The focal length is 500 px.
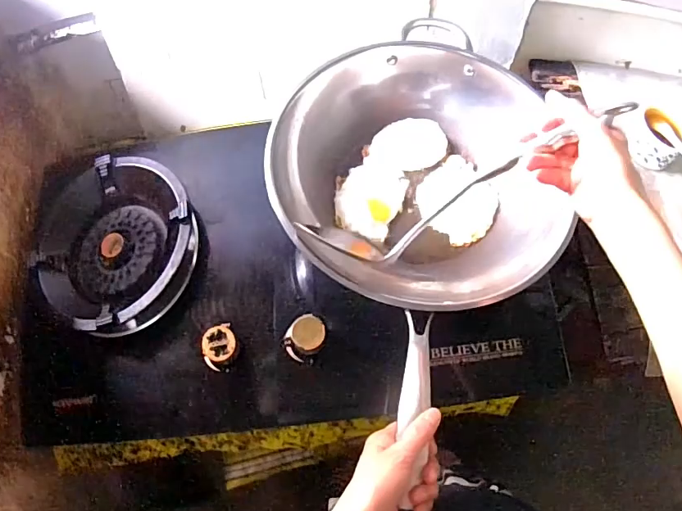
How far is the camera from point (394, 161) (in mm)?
642

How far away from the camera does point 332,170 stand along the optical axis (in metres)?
0.608

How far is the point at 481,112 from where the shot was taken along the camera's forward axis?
563 mm

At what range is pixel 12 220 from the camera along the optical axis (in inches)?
26.54

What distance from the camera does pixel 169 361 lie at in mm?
619

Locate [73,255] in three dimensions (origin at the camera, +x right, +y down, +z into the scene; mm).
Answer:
(-375, -13, 633)

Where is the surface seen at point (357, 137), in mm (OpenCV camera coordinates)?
(17, -146, 610)

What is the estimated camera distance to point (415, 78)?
522 millimetres

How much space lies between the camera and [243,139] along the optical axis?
804 mm

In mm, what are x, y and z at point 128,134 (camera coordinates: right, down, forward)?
(-384, -225, 833)

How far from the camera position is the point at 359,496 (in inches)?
14.24

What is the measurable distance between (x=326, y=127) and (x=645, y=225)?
0.350 meters

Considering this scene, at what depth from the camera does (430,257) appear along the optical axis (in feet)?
1.972
